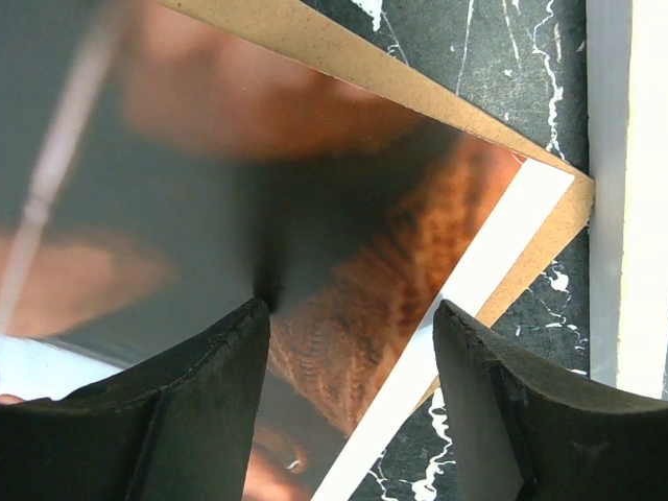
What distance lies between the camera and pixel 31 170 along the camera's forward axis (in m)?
0.128

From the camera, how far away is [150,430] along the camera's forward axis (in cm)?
6.5

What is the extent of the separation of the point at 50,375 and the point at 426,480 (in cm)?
16.7

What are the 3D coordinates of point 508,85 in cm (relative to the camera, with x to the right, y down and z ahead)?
(4.5, -4.3, 11.4)

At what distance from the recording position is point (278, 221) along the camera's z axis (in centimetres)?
13.5

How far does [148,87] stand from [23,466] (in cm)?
9.5

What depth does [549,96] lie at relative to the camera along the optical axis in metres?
0.115

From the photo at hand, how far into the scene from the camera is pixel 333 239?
0.138 meters

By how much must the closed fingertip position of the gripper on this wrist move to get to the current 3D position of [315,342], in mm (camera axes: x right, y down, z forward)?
(-12, 14, 12)

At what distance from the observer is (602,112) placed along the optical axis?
11.0 cm

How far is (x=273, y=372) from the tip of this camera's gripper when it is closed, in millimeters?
43

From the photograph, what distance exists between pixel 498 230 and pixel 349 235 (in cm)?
4.5

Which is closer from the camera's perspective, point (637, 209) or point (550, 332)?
point (637, 209)

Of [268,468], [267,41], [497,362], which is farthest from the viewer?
[268,468]

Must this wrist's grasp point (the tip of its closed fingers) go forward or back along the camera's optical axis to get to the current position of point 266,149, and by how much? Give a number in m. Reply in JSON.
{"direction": "back", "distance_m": 0.026}

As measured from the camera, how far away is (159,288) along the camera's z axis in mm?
149

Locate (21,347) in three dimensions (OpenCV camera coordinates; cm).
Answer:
(-11.1, 3.4, 16.4)

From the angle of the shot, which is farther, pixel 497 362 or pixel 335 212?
pixel 335 212

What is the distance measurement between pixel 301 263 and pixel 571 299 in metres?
0.093

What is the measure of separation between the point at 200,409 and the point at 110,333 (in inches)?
3.64

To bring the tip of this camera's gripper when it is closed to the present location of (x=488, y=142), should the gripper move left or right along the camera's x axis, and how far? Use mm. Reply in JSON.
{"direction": "right", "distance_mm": 36}

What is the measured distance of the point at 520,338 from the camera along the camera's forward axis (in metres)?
0.161

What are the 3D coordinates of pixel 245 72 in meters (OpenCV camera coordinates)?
(-0.022, -0.044, 0.113)

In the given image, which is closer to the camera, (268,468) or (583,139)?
(583,139)

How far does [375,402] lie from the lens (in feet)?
0.580

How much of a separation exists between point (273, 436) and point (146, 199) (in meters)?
0.113

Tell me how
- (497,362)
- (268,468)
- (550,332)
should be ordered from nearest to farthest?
(497,362), (550,332), (268,468)
